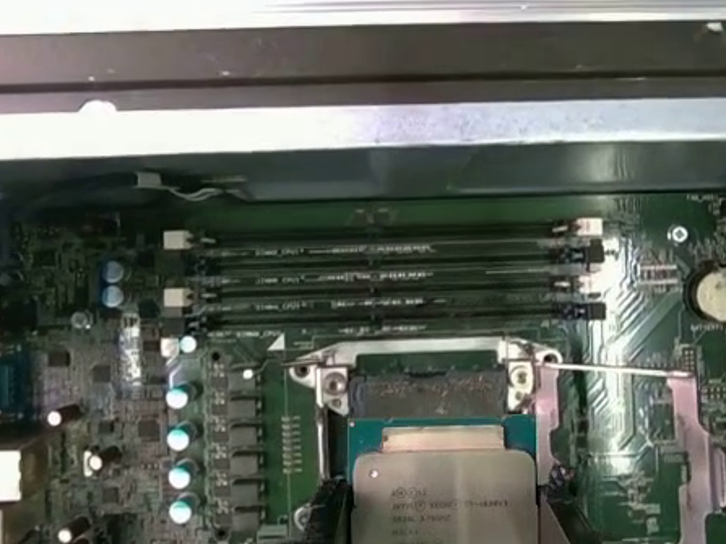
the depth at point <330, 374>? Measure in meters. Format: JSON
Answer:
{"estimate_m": 0.240}
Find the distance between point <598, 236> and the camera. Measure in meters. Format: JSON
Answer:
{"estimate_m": 0.238}
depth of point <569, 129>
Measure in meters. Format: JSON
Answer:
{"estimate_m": 0.095}
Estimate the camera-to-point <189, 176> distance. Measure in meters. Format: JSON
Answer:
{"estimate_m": 0.215}
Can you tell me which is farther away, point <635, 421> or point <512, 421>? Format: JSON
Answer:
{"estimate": "point <635, 421>"}
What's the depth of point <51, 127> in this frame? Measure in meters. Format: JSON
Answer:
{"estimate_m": 0.097}
